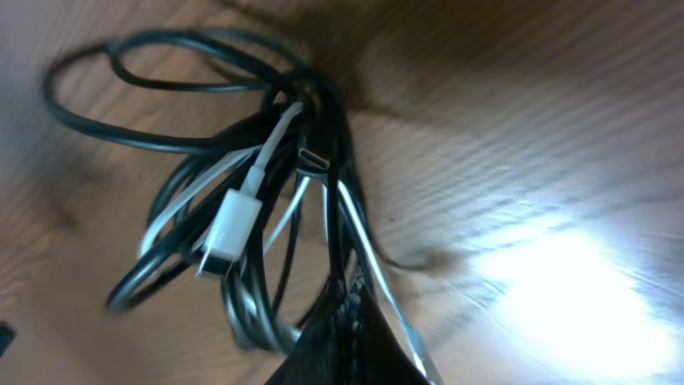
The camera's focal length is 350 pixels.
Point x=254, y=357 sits 261 mm from the camera.
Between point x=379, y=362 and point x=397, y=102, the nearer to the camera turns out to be point x=379, y=362.
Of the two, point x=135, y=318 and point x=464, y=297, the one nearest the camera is point x=464, y=297.
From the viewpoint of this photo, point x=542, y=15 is 122 mm away.
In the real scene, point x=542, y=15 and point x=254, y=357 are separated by 271 mm, point to point.
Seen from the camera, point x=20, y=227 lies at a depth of 364 mm.
